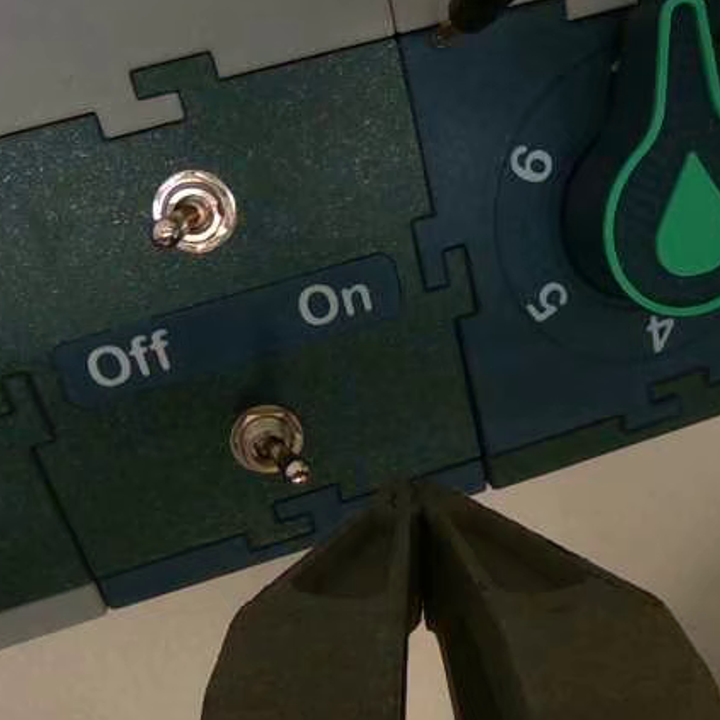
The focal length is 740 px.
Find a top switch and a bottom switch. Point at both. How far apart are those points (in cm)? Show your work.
Top switch: at (194, 213), depth ≈ 15.2 cm
Bottom switch: at (269, 445), depth ≈ 17.0 cm
Difference in the image plane ≈ 5.1 cm
Depth difference = 17.0 - 15.2 = 1.8 cm
Straight-line distance = √(difference in the image plane² + depth difference²) = √(5.1² + 1.8²) = 5.4 cm
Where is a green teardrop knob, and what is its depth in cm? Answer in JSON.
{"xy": [688, 196], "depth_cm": 15.1}
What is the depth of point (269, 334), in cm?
16.3
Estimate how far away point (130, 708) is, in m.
0.24
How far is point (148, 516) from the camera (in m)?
0.17
